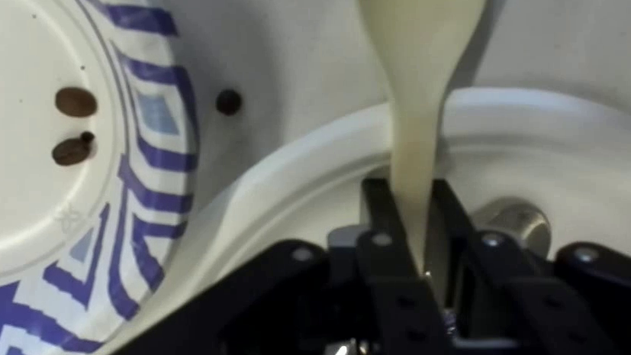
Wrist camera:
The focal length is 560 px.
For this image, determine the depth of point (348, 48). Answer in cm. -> 16.4 centimeters.
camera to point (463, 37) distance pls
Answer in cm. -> 16.2 centimeters.
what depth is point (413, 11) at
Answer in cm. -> 15.9 centimeters.
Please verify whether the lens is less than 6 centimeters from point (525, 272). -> No.
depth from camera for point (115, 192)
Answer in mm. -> 157 millimeters.
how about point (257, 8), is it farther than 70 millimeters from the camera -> Yes.
